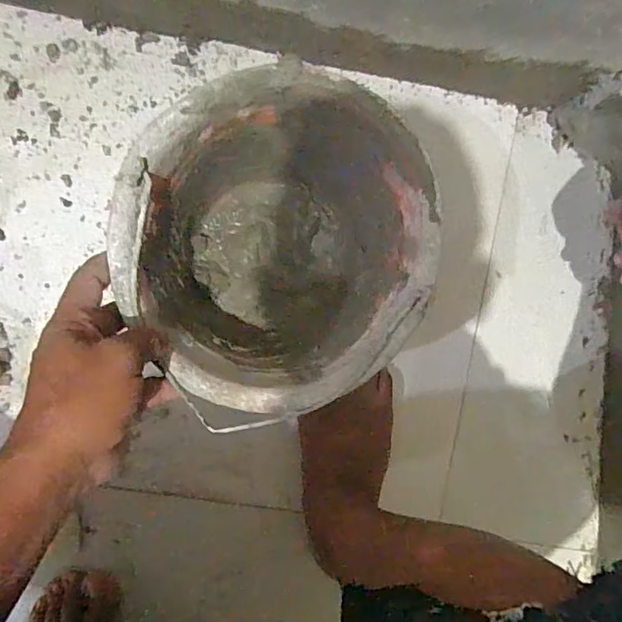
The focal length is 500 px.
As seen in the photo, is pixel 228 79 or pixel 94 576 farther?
pixel 94 576

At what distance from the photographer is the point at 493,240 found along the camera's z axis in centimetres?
56.4

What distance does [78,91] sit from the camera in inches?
19.60

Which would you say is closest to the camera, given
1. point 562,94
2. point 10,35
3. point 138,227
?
point 138,227

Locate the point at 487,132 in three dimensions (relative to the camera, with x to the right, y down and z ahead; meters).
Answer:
(0.193, -0.195, 0.554)

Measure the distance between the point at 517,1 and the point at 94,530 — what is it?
0.618 meters

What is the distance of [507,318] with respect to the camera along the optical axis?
1.856 feet

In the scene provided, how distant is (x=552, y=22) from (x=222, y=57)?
30.7 centimetres

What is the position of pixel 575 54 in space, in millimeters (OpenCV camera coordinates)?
(238, -231, 457)

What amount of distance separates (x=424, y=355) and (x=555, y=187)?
24.2 centimetres

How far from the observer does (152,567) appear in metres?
0.529

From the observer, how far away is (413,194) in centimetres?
40.3

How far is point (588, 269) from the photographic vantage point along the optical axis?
0.578 meters

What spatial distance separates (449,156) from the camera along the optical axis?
1.820ft

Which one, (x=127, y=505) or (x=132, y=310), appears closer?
(x=132, y=310)

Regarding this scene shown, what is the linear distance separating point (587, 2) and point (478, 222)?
0.732ft

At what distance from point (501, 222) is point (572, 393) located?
0.216m

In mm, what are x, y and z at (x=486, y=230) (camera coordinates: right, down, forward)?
(196, -90, 563)

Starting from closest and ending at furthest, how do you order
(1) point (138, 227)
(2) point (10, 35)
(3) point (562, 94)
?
(1) point (138, 227)
(2) point (10, 35)
(3) point (562, 94)

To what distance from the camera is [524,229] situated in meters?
0.573

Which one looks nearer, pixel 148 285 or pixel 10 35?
pixel 148 285

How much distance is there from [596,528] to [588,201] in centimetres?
38.0

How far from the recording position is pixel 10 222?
494mm
